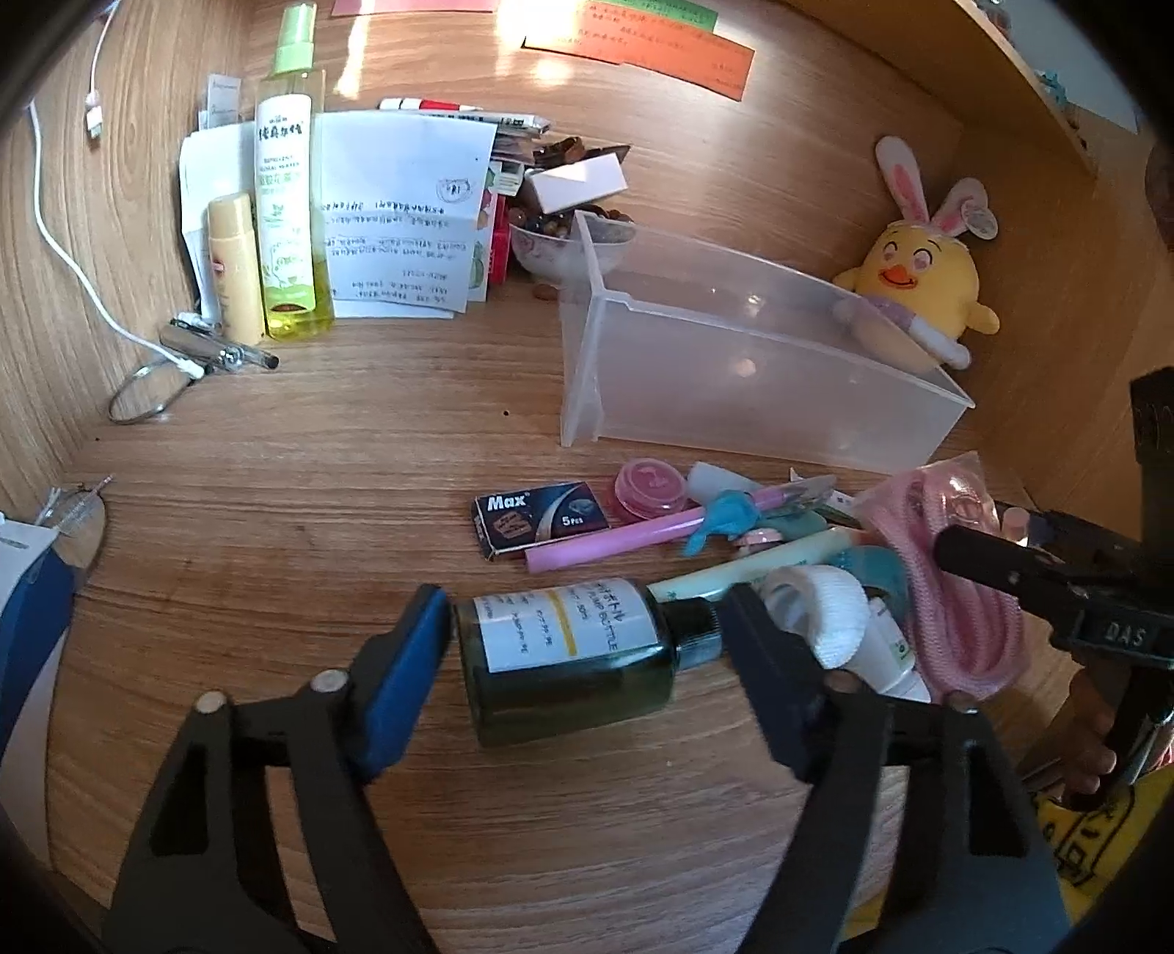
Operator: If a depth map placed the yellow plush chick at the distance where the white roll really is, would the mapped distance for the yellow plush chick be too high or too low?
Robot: Too low
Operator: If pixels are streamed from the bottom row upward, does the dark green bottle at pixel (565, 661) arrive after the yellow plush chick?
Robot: No
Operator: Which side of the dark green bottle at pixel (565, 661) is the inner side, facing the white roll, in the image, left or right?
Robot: Right
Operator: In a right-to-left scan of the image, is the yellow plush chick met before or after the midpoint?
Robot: Before
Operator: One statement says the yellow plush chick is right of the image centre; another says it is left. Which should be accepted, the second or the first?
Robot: The first
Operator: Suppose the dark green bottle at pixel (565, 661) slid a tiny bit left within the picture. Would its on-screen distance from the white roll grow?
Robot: Yes
